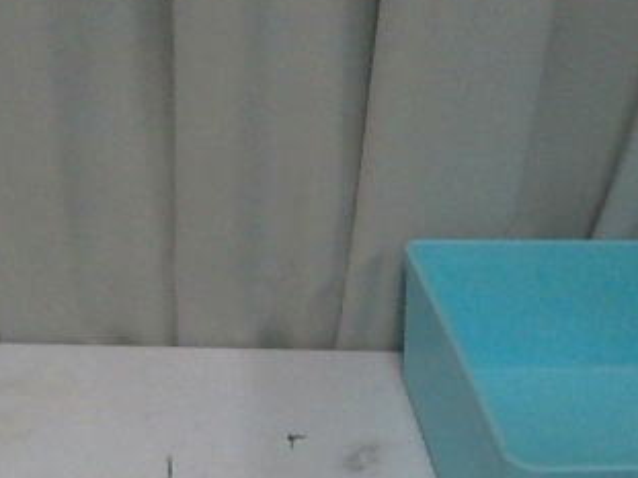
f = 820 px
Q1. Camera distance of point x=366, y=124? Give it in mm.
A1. 525mm.

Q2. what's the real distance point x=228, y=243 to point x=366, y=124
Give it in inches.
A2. 4.8in.

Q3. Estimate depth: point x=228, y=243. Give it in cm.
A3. 56.4cm.

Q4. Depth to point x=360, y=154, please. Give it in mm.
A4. 544mm.

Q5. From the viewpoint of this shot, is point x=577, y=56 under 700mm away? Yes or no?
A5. Yes.

